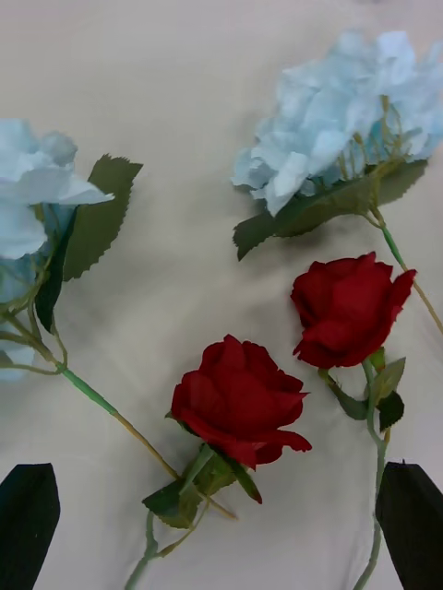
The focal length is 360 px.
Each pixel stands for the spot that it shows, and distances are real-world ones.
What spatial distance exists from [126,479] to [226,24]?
12.78 inches

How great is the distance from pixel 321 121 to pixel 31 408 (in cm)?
24.4

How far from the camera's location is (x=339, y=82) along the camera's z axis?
0.198 meters

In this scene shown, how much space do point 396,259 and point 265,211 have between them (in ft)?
0.378

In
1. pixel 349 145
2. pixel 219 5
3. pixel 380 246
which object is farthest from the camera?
pixel 380 246

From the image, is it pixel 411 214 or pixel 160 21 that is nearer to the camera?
pixel 160 21

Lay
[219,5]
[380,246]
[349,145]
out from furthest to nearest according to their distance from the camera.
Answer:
[380,246] > [219,5] > [349,145]

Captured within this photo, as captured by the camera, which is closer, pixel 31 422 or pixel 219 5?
pixel 31 422

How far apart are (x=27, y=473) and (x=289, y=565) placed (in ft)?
0.917

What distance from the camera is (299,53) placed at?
0.883 ft

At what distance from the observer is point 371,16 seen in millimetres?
286

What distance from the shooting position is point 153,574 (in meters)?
0.253

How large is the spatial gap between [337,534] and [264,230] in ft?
0.861

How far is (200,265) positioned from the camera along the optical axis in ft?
0.833

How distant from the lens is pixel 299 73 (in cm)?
21.4

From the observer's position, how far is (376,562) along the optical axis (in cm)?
28.7

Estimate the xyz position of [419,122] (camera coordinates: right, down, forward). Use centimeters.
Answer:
(12.6, -11.0, 22.6)

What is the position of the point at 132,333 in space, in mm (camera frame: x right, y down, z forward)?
(-58, 25, 242)

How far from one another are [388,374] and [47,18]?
35.2 cm

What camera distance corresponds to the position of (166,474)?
0.830 ft

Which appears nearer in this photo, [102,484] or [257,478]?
[102,484]

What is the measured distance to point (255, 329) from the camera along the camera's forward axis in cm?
26.8

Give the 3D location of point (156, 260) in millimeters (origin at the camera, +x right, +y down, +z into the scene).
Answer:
(-43, -24, 245)
